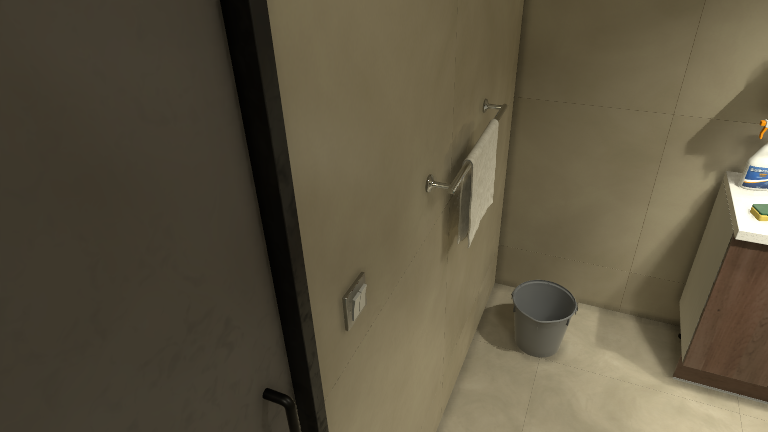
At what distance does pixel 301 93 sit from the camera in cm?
73.2

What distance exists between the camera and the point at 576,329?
259.2 centimetres

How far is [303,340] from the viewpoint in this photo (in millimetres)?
872

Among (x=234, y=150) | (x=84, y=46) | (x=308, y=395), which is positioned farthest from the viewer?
(x=308, y=395)

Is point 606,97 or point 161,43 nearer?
point 161,43

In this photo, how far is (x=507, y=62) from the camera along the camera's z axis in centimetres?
204.6

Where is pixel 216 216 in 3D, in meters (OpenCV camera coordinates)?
(-0.208, 0.001, 0.661)

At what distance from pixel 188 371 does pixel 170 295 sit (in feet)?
0.388

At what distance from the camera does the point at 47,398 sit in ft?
1.601

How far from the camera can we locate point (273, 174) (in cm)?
70.6

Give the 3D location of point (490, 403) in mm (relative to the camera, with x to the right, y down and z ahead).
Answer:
(451, 793, 2250)

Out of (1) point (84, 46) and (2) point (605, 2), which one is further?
(2) point (605, 2)

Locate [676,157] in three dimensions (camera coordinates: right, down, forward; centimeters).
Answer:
(120.4, -24.1, 219.0)

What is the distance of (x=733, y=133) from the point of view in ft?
6.758

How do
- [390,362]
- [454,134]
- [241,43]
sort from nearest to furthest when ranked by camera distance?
[241,43]
[390,362]
[454,134]

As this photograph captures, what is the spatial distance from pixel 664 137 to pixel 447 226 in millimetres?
1131

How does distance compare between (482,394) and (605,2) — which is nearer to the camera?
(605,2)

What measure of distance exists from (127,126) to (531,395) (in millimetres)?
2149

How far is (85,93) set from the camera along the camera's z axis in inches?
18.30

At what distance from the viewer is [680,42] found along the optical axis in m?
1.975

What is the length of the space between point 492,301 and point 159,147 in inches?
95.30

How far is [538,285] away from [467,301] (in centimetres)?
47.3

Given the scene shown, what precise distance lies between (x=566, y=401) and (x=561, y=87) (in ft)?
4.339
